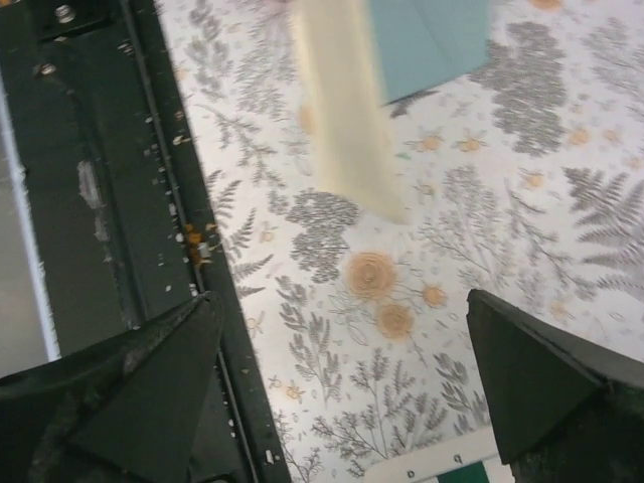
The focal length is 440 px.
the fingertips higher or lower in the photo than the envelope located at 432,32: Lower
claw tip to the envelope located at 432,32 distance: 324 mm
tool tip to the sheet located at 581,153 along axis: 221 mm
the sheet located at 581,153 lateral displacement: Right: 204 mm
